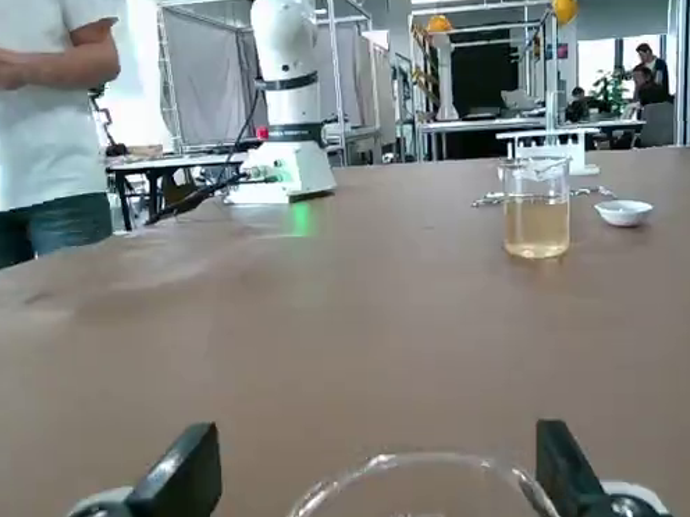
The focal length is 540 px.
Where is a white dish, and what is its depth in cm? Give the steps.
Location: (619, 211)
Opposite edges: (600, 214), (650, 214)
Size in pixels = 650 - 600 = 50 px
True size ≈ 5.9 cm
Distance = focal length · true size / size in pixels = 540 · 5.9 / 50 = 63.7 cm
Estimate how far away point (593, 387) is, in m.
0.31
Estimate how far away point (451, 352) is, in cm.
36.3
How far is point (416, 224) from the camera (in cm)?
78.8
